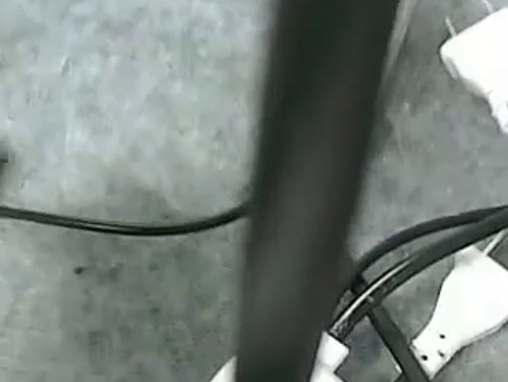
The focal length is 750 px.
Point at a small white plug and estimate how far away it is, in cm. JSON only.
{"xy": [482, 55], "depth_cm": 21.9}
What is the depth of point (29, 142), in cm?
24.4
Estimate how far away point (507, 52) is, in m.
0.217
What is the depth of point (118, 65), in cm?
24.7
